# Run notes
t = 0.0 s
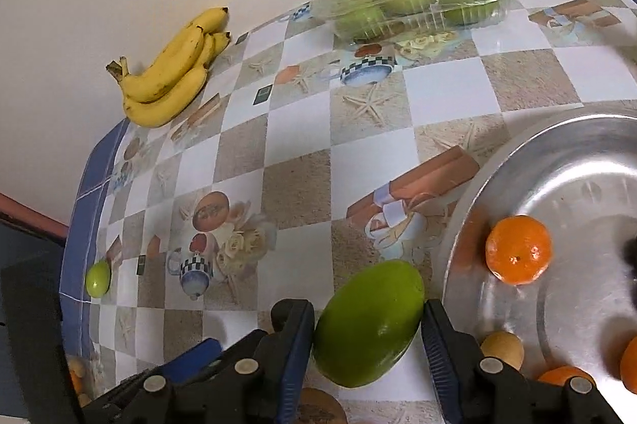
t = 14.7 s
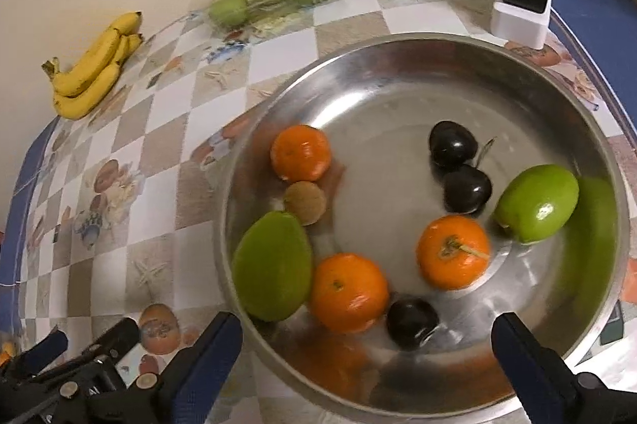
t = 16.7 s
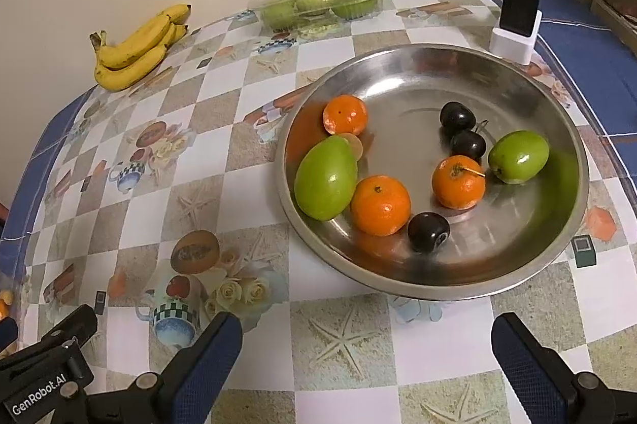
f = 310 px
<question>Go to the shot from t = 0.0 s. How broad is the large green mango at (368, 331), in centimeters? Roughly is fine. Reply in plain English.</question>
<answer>My estimate is 3 centimeters.</answer>
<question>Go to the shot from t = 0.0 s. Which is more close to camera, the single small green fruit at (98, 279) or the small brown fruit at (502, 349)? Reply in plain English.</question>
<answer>The small brown fruit is the nearer one.</answer>
